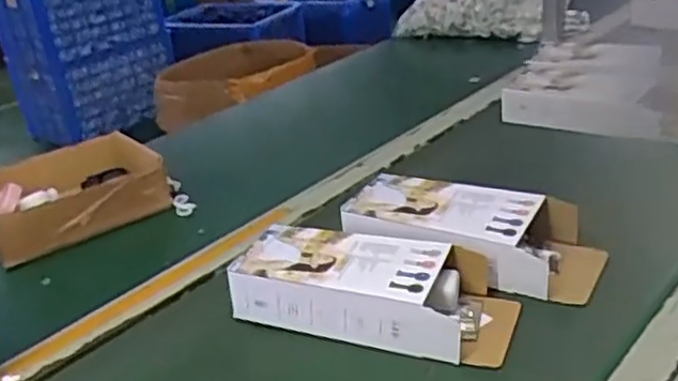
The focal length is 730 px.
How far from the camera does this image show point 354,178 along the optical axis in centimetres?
93.3

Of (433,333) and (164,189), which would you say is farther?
(164,189)

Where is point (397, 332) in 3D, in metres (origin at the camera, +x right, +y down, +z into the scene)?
(0.050, 0.121, 0.621)

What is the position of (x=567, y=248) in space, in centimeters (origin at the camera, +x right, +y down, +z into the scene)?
(22.6, 5.8, 71.7)

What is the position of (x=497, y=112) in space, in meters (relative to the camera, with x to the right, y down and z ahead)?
(0.231, -0.113, 1.057)

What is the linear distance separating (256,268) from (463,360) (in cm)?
20.3

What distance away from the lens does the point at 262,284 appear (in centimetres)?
66.2

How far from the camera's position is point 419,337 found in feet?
2.01

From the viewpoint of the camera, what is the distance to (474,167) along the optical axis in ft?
3.40

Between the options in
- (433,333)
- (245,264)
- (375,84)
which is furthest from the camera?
(375,84)

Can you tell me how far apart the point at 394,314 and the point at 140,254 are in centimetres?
40.3

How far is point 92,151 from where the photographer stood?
1.00 m

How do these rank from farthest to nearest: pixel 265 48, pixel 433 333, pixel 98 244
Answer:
pixel 265 48 → pixel 98 244 → pixel 433 333

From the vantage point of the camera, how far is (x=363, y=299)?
62.5 cm

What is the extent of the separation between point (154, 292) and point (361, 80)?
0.86 meters

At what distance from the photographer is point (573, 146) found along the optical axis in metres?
1.02

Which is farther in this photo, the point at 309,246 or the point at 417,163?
the point at 417,163

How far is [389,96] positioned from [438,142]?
21.85 inches

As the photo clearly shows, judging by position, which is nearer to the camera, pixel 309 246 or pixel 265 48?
pixel 309 246

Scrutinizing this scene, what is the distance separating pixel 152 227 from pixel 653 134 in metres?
0.69

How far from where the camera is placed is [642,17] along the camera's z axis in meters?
1.39

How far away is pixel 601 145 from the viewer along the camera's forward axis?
3.328 ft

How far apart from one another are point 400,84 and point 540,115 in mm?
551
